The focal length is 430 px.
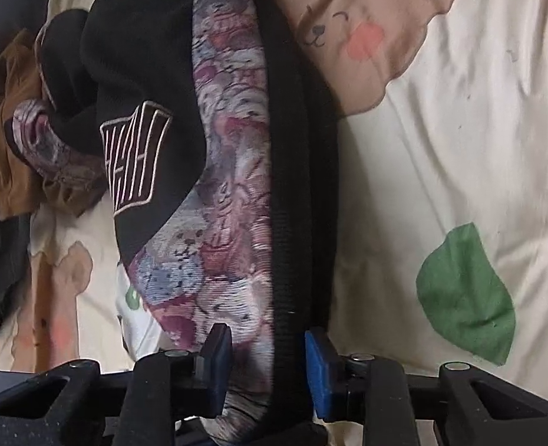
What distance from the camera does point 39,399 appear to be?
7.5 cm

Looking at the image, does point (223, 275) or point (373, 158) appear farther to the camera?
point (373, 158)

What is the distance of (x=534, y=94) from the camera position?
224 mm

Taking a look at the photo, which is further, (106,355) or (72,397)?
(106,355)

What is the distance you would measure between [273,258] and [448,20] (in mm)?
229

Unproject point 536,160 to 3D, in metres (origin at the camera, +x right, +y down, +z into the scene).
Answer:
(0.148, -0.036, 0.214)

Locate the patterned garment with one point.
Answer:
(234, 161)

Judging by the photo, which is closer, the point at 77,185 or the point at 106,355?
the point at 106,355

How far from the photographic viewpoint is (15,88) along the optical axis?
0.533m

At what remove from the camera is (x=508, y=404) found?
7.2 cm

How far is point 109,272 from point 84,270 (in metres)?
0.050

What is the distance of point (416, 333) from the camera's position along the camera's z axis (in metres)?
0.227

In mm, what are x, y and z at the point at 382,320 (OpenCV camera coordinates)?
(62, 55, 241)

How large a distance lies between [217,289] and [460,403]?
0.115 metres

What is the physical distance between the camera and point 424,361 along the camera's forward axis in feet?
0.720

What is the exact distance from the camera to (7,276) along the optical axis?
1.622ft

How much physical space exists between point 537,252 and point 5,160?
547 millimetres

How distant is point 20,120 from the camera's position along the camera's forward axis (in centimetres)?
37.5
